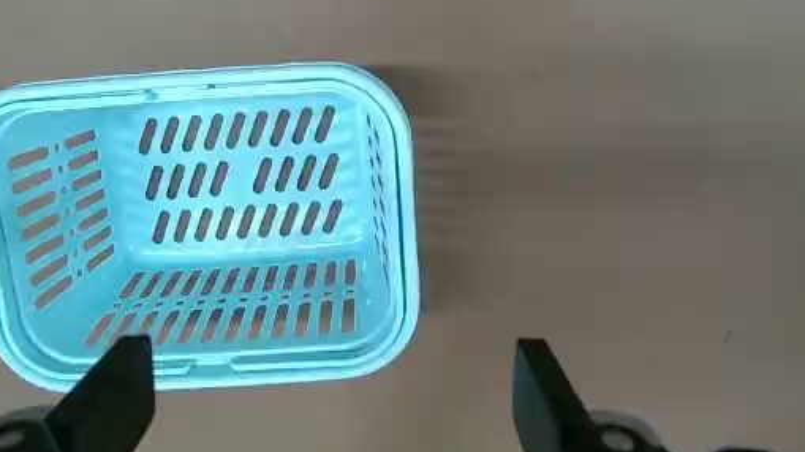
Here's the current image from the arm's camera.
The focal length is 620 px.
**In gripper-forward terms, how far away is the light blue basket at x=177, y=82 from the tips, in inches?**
About 11 inches along the axis.

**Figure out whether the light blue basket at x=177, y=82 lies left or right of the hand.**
Hmm, left.

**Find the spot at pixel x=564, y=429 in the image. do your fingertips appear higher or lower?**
In the image, the fingertips appear higher than the spot at pixel x=564, y=429.

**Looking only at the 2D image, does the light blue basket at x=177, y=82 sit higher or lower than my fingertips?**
In the 2D image, the light blue basket at x=177, y=82 appears higher than the fingertips.

